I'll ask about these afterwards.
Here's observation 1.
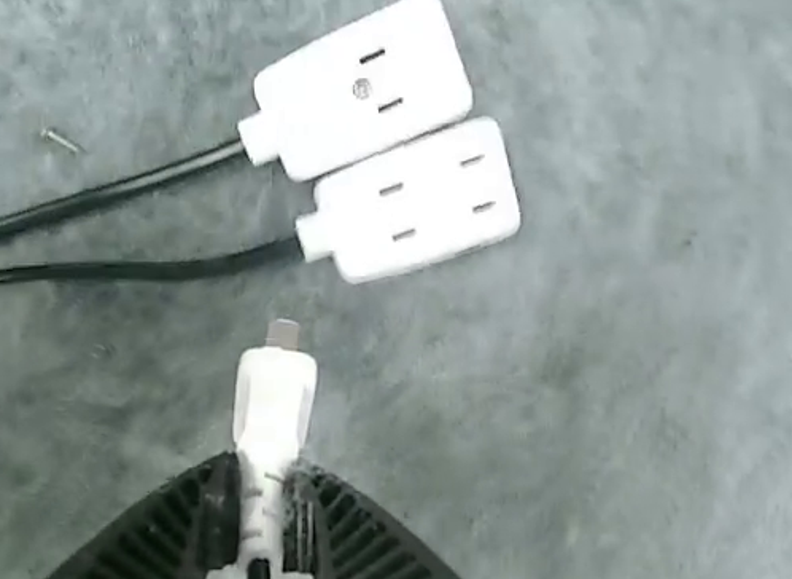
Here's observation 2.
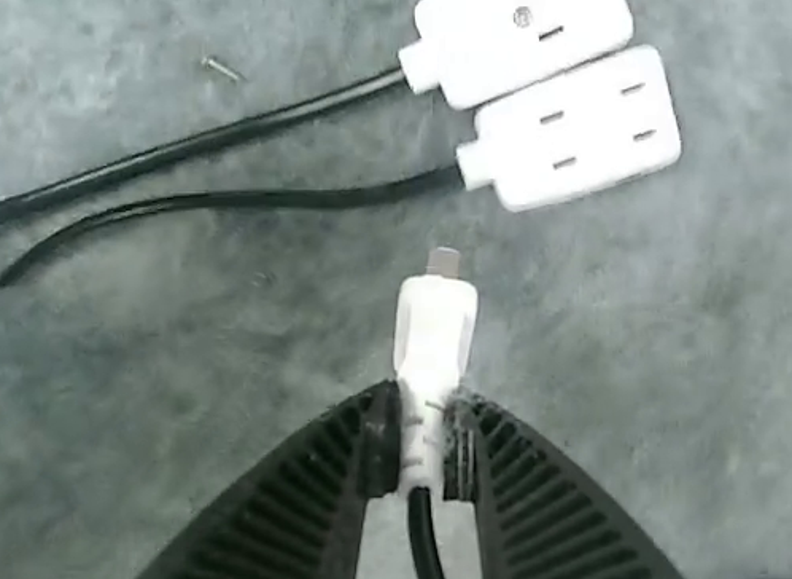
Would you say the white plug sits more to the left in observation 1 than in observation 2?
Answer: yes
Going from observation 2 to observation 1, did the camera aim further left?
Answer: no
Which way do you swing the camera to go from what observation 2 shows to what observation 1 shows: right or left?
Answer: right
